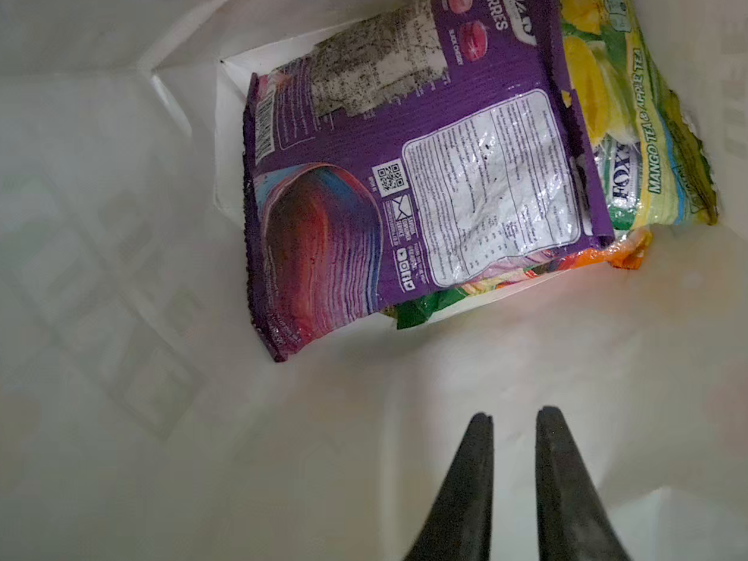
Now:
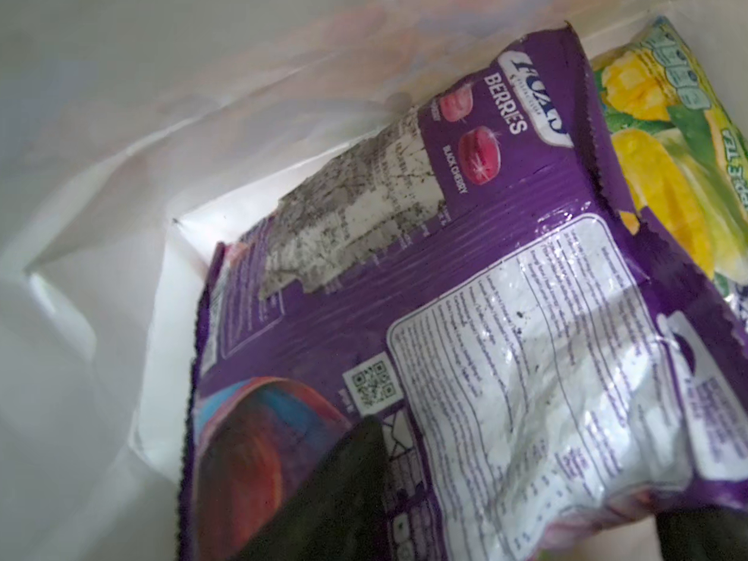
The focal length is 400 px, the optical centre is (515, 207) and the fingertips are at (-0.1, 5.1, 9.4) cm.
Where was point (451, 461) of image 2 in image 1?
[434, 224]
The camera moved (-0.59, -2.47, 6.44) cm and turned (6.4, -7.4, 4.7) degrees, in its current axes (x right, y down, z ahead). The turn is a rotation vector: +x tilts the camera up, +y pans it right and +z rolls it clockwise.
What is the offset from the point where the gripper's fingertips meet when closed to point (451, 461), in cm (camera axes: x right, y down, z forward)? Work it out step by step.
Same point in image 1: (434, 224)
Lens distortion: small
Without the rotation = (434, 224) rotated by (-6.4, 7.4, -4.7) degrees = (490, 273)
Shift in y = 273 - 461 = -188 px
Pixels from centre = 273 - 207 = 66 px
Depth = (focal length * move down - pixels from centre * move ahead) / shift = (400 * (-2.47) - 66 * 6.44) / (-188) = (-988 - 425.04) / (-188) = -1413.04 / (-188) = 7.5 cm
Right of the camera: about -1.2 cm
Down from the camera: about 4.5 cm
From the fingertips = (right, down, depth) - fingertips = (-1.2, 4.5, 7.5) - (-0.1, 5.1, 9.4) = (-1.1, -0.6, -1.9) cm
Would closing now pinch that exact spot? maybe
